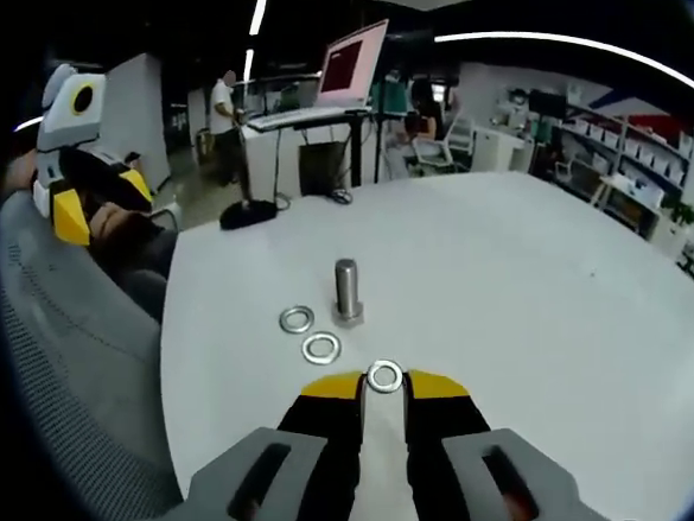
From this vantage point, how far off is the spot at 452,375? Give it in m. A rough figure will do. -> 0.19 m.
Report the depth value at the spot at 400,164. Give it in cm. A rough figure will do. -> 219 cm.
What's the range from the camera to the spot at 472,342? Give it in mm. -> 215 mm.
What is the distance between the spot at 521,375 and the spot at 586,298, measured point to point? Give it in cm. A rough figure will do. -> 21 cm.
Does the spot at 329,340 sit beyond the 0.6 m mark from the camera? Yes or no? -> No.
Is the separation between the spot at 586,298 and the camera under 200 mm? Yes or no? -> No.
